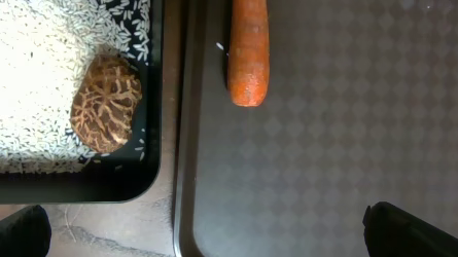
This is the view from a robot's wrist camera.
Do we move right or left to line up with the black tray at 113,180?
Left.
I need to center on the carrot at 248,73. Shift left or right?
Right.
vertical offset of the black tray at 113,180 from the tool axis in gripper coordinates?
7.9 centimeters down.
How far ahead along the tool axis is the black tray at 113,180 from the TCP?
11.5 centimeters.
